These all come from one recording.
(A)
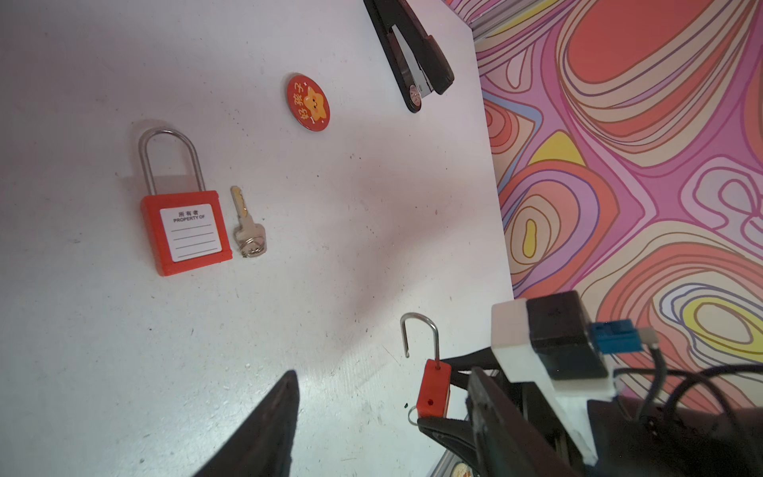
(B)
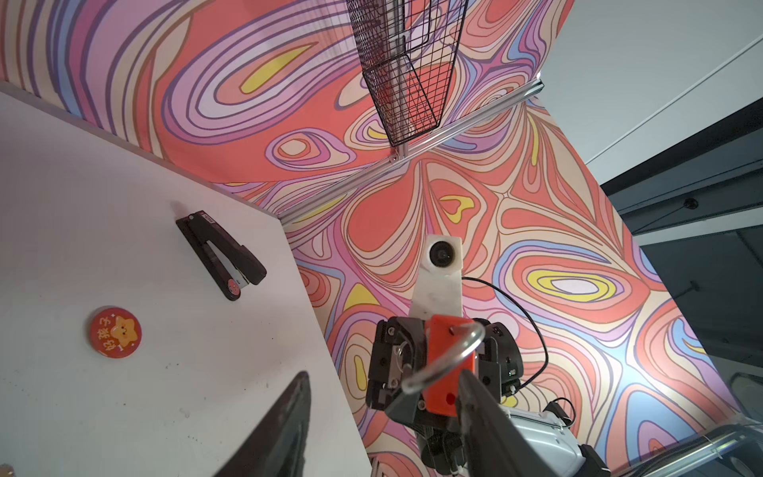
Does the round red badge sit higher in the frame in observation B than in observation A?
no
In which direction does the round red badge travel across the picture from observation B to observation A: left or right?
right
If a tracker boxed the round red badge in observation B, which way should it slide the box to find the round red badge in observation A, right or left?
right
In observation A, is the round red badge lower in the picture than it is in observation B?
no
